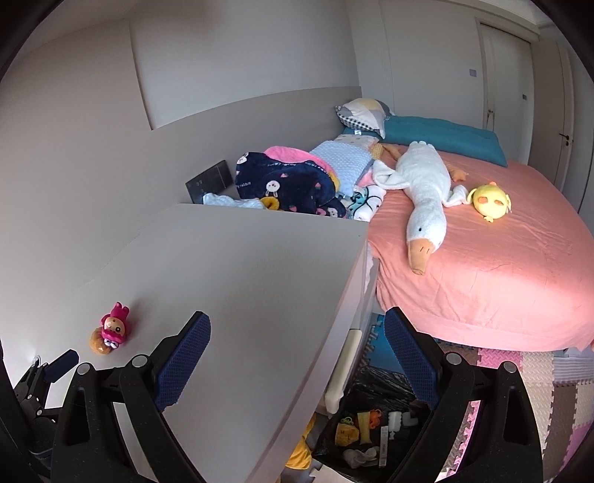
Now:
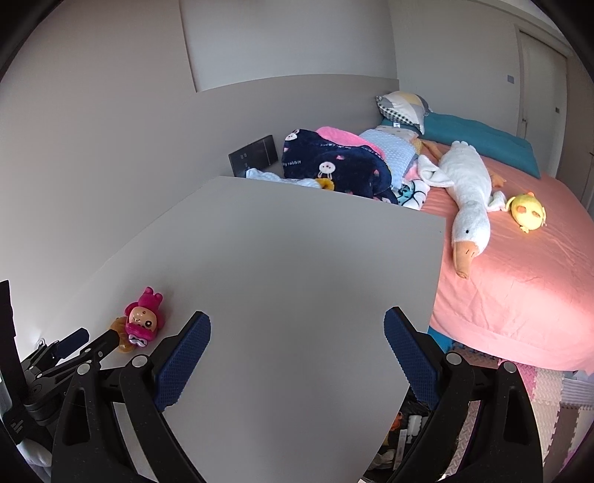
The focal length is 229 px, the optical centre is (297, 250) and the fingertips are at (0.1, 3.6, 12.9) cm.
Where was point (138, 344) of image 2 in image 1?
[112, 346]
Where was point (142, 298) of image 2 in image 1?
[113, 310]
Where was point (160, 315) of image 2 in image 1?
[127, 324]
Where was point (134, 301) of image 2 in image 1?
[107, 313]
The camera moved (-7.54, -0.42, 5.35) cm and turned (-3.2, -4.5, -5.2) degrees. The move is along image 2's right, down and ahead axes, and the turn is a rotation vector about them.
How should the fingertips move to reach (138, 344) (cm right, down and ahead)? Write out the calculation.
Match in image 1: (112, 346)
Lens distortion: too large to triangulate
Estimated depth ≈ 18.1 cm
Right of the camera ≈ -16.6 cm
Down from the camera ≈ 9.8 cm
From the fingertips = (right, down, depth) - fingertips = (-16.6, 9.8, 18.1) - (0.1, 3.6, 12.9) = (-16.7, 6.2, 5.2) cm
Would the fingertips close on that exact spot? no
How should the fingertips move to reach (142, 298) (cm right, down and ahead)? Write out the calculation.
Match in image 1: (113, 310)
Lens distortion: too large to triangulate
Estimated depth ≈ 20.7 cm
Right of the camera ≈ -17.2 cm
Down from the camera ≈ 5.3 cm
From the fingertips = (right, down, depth) - fingertips = (-17.2, 5.3, 20.7) - (0.1, 3.6, 12.9) = (-17.3, 1.7, 7.8) cm
Would the fingertips close on that exact spot? no
